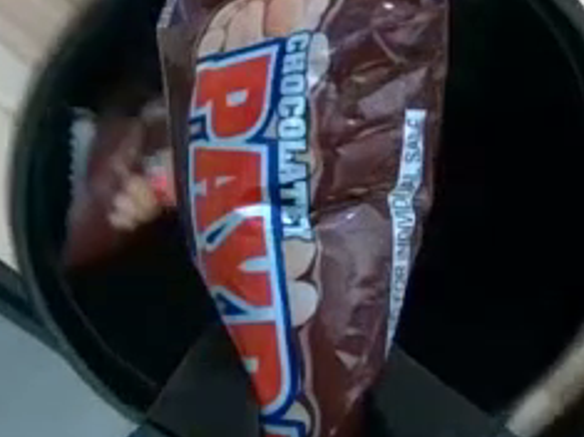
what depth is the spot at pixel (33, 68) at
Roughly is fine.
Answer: 29 cm.
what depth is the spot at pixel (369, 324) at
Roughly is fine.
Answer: 8 cm.
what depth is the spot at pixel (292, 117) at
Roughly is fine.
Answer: 8 cm.
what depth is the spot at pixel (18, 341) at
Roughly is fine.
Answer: 125 cm.
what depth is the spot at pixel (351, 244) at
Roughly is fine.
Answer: 8 cm.
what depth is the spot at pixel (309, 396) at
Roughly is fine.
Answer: 8 cm.
